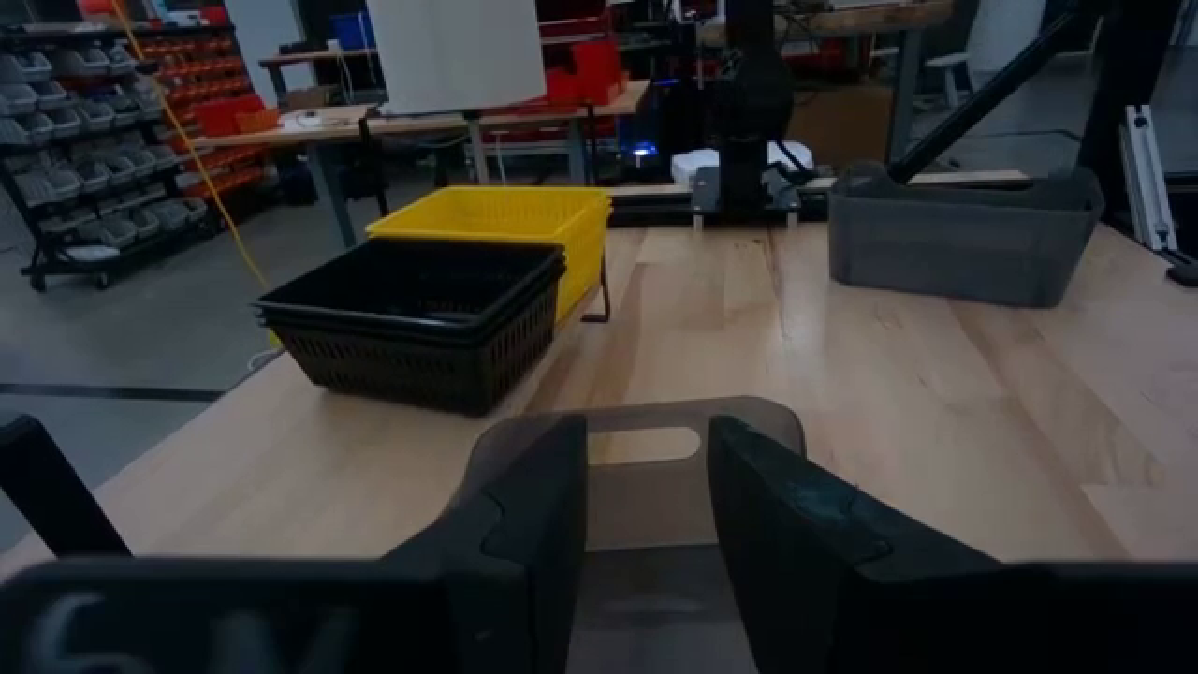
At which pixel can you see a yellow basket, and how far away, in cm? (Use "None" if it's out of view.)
column 506, row 218, 50.8 cm

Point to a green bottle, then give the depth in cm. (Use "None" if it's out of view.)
None

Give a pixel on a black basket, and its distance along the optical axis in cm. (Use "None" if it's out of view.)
column 422, row 321, 30.9 cm

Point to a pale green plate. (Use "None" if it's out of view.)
None

